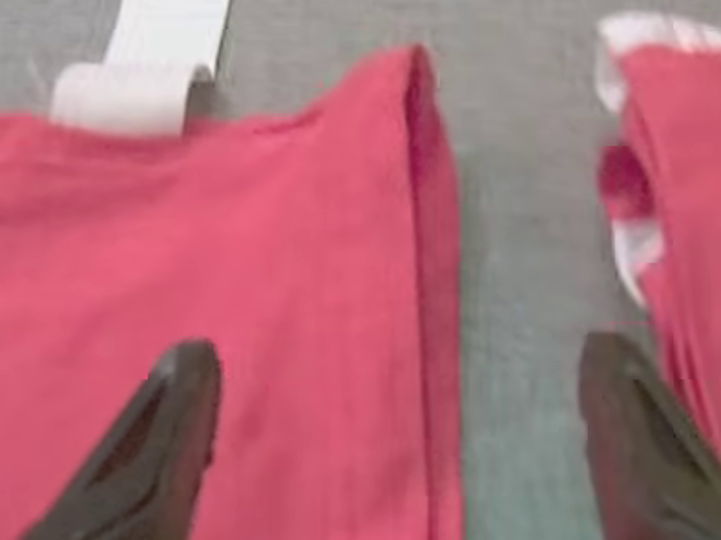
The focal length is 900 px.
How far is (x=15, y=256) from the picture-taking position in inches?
6.75

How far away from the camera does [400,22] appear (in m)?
0.20

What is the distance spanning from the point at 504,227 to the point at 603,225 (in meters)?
0.02

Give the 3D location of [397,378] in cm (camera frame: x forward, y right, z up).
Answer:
(14.5, 0.6, -1.8)

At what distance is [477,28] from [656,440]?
130 millimetres

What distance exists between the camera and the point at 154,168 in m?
0.18

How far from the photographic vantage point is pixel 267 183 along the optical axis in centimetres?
17.1

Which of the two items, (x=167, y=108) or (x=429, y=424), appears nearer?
(x=429, y=424)

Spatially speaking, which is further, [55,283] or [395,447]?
[55,283]

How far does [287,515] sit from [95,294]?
0.186ft

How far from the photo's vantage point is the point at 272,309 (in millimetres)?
156

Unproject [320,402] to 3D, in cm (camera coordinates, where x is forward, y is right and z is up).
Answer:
(14.6, -0.7, -2.2)

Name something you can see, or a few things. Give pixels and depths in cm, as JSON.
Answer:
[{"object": "white label", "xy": [145, 55], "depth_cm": 19.8}]

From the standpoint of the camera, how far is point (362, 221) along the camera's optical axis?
6.18 inches

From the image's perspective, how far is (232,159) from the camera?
6.93 inches

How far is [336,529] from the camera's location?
13.7cm

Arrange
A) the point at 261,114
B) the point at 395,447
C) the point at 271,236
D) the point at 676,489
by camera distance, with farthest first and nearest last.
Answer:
the point at 261,114
the point at 271,236
the point at 395,447
the point at 676,489

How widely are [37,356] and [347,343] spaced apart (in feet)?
0.18
